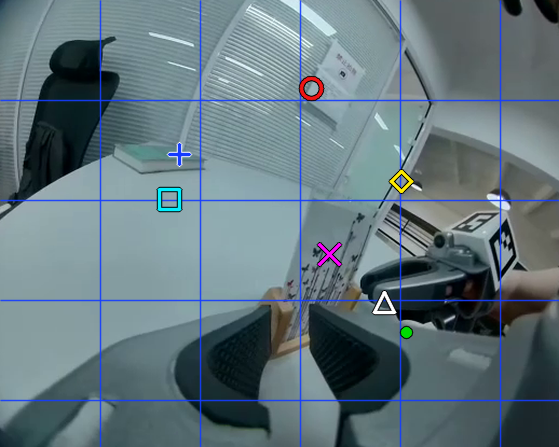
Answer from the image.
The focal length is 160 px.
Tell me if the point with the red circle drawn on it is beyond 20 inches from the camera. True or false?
true
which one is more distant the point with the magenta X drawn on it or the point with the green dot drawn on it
the point with the magenta X drawn on it
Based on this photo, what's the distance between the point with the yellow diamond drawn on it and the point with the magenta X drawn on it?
84.2 inches
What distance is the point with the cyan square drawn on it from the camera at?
11.4 inches
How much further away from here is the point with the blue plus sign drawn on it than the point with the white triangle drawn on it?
13.6 inches
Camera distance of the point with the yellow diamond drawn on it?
64.2 inches
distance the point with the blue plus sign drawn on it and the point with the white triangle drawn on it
24.8 inches
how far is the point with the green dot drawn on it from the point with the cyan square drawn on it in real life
14.7 inches
